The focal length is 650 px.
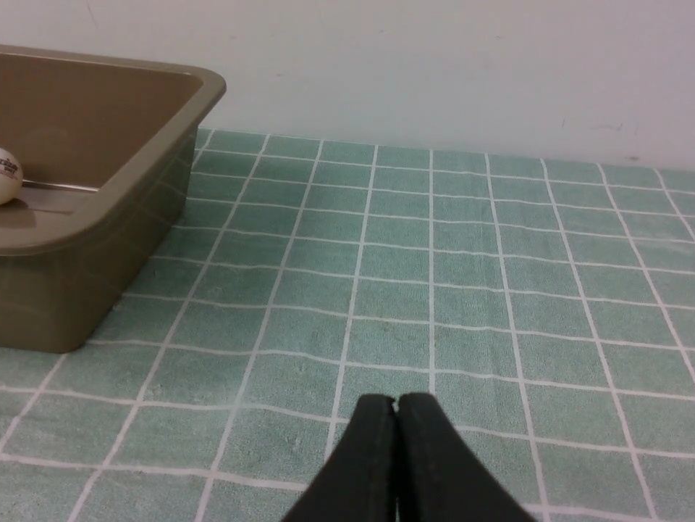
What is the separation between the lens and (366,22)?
543 mm

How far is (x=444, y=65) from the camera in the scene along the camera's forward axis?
55.8cm

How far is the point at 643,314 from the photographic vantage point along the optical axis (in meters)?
0.402

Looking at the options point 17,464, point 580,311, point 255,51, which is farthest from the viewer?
point 255,51

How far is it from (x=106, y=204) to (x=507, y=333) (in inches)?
8.92

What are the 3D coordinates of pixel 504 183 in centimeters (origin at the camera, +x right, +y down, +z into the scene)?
(12.9, -6.4, 53.7)

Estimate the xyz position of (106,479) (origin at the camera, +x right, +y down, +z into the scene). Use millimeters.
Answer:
(-102, 93, 281)

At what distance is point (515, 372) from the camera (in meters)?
0.352

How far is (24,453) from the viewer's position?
29.0 cm

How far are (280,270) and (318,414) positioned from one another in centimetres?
12.4

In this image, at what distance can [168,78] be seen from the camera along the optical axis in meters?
0.441

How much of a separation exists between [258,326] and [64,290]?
0.337 feet

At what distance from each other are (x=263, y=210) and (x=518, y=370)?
0.729ft

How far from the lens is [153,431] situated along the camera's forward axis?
304mm

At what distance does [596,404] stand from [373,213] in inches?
8.52

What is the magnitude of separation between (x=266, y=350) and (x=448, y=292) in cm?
12.4

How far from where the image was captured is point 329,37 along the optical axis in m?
0.554

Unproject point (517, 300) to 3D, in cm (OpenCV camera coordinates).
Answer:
(10.6, 2.5, 40.6)

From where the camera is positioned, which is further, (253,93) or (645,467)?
(253,93)

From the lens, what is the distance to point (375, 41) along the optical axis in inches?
21.72

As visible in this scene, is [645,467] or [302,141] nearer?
[645,467]

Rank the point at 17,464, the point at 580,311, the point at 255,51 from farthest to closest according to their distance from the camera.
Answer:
the point at 255,51
the point at 580,311
the point at 17,464

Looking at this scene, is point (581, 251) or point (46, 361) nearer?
point (46, 361)
